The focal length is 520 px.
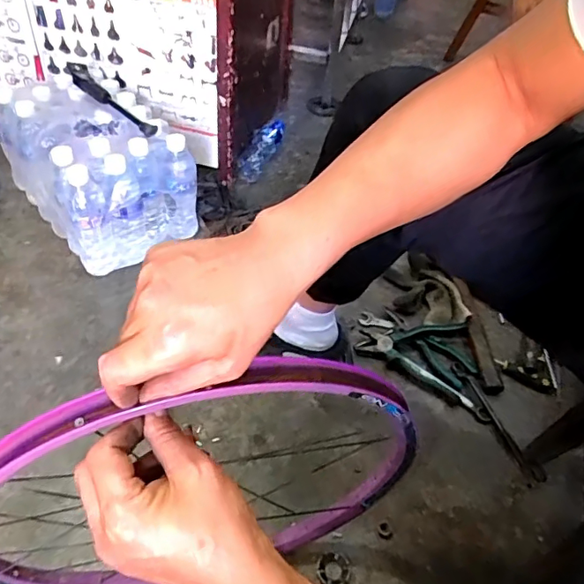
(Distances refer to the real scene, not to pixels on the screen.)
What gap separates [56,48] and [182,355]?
1048mm

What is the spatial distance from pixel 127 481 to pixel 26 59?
1.114 meters

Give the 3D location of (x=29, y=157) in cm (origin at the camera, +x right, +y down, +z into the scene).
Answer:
(-50.7, -26.0, 99.8)

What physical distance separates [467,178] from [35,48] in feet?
3.493

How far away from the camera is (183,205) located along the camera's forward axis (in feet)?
3.348

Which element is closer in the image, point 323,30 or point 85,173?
point 85,173

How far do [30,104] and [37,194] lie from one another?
177 millimetres

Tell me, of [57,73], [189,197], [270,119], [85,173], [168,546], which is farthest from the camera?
[270,119]

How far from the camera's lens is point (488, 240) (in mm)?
462

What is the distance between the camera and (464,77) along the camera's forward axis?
37.2cm

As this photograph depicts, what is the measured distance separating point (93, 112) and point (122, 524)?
2.815ft

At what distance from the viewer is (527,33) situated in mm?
365

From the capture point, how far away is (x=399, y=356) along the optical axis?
884 mm

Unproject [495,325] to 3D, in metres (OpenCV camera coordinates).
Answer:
(0.374, 0.060, 0.972)

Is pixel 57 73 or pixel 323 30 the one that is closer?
pixel 57 73

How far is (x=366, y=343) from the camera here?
90.1 centimetres

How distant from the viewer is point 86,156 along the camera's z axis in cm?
86.4

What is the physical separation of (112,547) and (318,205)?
0.785ft

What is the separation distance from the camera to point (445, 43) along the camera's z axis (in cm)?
189.4

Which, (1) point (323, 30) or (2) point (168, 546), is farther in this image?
(1) point (323, 30)

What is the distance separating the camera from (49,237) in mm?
1021

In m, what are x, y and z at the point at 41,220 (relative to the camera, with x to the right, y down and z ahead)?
(-0.509, -0.146, 1.051)

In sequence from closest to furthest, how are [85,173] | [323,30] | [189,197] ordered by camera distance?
[85,173] < [189,197] < [323,30]
